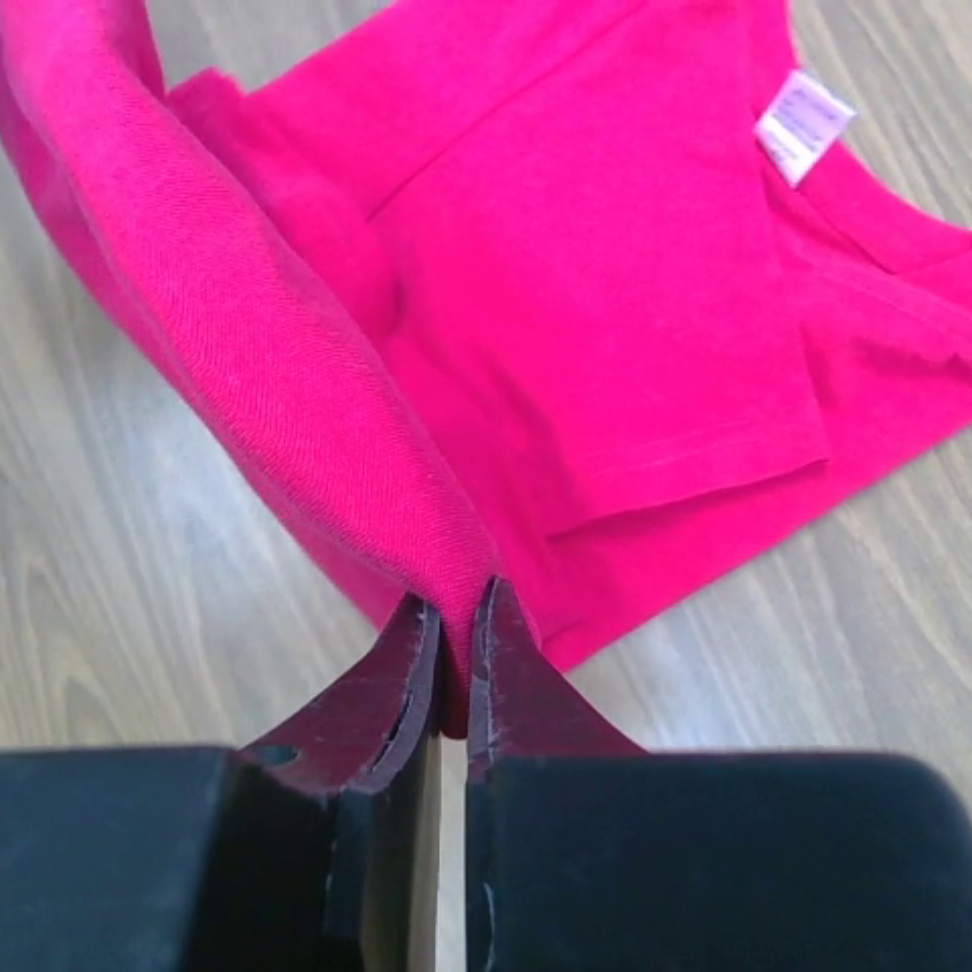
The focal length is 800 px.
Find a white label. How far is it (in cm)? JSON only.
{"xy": [804, 120], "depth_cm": 28.5}
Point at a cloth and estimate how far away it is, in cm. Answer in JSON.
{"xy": [484, 282], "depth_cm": 29.7}
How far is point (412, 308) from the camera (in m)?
0.298
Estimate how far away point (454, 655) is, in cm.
10.5
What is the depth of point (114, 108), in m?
0.152
